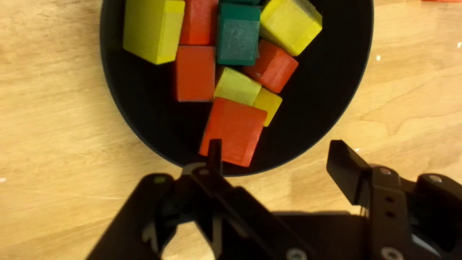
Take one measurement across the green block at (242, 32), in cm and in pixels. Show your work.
Actual size ≈ 2.8 cm
Edge pixels: (218, 31), (258, 33)
Size in pixels = sqrt((258 - 218)^2 + (33 - 31)^2) = 40 px
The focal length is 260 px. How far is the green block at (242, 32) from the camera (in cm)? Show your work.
Depth = focal length * actual size / size in pixels = 260 * 2.8 / 40 = 18.2 cm
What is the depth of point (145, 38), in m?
0.157
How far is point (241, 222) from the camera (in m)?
0.083
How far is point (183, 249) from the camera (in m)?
0.303
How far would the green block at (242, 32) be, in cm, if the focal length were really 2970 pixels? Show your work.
Depth = focal length * actual size / size in pixels = 2970 * 2.8 / 40 = 207.9 cm
